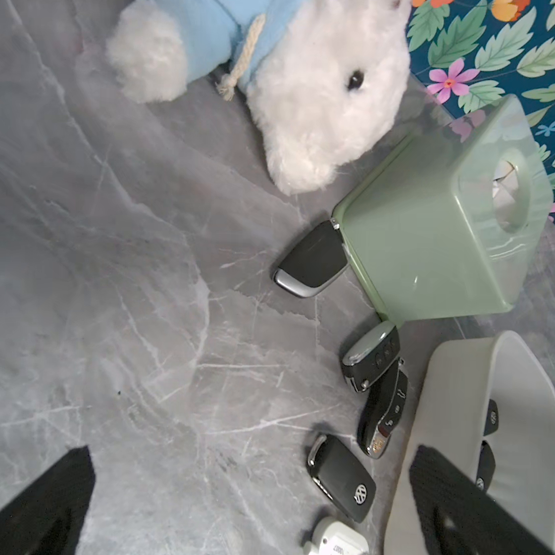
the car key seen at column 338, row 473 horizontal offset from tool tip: 0.06 m right
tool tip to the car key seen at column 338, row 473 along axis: 0.09 m
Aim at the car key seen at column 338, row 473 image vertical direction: down
